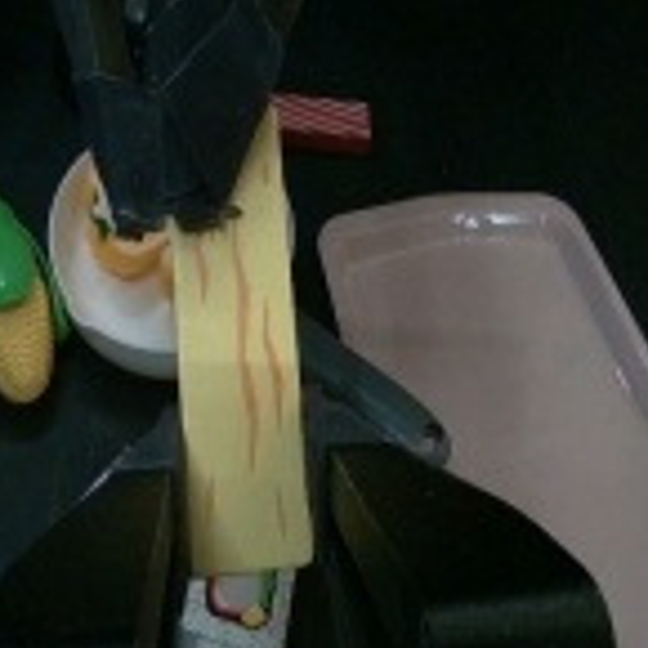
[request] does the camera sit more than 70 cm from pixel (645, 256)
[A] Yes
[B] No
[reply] [B]
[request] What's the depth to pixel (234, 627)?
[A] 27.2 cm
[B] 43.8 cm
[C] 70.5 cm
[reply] [A]
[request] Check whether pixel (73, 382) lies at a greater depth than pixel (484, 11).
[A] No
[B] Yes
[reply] [A]
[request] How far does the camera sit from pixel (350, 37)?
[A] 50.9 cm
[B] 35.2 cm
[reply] [A]
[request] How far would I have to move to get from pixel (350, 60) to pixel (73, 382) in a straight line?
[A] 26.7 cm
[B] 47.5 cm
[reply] [A]
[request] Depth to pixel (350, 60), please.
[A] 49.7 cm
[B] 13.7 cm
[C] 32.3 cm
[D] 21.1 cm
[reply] [A]
